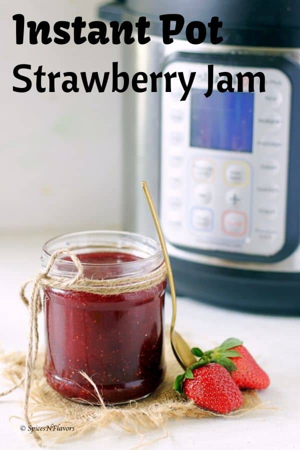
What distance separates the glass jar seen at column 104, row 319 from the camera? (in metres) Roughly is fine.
Roughly 0.72 m
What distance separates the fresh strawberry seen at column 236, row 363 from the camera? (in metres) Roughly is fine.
Roughly 0.75 m
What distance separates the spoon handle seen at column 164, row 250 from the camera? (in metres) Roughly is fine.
Roughly 0.75 m
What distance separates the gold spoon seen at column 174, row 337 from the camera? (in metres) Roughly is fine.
Roughly 0.76 m
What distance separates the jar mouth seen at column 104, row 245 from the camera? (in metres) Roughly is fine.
Roughly 0.79 m
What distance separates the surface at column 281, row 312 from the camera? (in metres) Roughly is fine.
Roughly 0.88 m
